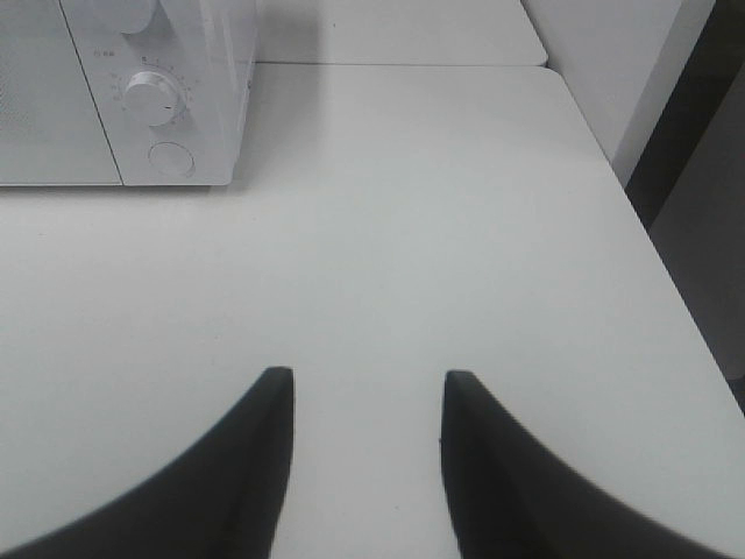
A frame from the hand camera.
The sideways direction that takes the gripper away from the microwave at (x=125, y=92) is right.
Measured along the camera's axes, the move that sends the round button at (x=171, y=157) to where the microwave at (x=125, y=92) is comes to 12 millimeters left, 36 millimeters up and 63 millimeters back.
